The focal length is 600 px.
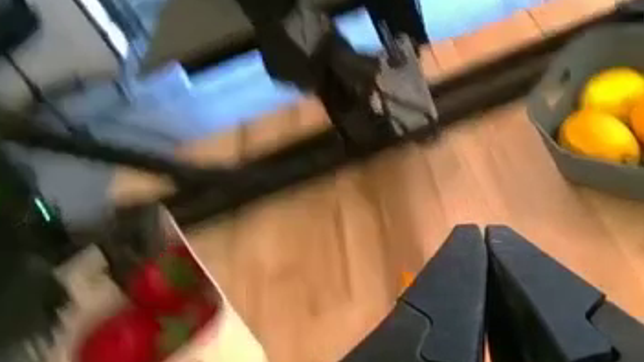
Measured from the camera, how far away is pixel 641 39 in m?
0.487

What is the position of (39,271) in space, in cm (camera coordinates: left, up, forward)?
(18.2, -5.8, 43.6)

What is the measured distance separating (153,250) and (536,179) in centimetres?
33.1

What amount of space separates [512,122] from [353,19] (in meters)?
0.389

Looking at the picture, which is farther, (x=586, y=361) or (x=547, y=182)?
(x=547, y=182)

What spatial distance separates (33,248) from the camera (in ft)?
1.460

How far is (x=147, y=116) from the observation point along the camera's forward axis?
116.14 inches

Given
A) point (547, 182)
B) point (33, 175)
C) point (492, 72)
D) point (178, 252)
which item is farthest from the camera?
point (492, 72)

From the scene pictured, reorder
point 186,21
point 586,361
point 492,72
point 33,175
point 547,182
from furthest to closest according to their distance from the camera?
point 186,21 > point 492,72 > point 547,182 > point 33,175 > point 586,361

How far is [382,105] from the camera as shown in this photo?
648 millimetres

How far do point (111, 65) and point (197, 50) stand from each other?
9.164ft

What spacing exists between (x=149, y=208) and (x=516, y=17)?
50.4 centimetres

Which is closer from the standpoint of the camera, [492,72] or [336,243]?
[336,243]

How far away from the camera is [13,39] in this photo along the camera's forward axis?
10.100 feet

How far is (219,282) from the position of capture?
24.73 inches

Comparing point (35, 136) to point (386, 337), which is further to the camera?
point (35, 136)

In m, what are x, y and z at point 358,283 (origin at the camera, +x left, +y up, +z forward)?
(-0.035, -0.091, 0.538)

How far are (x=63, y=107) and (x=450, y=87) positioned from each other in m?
3.172

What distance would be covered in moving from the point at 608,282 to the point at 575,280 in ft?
1.296

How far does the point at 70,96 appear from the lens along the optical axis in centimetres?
350.3

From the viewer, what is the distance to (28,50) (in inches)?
132.52

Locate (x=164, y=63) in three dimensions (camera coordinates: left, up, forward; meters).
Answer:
(0.232, 0.180, 0.952)

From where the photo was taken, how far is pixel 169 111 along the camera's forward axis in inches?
114.08
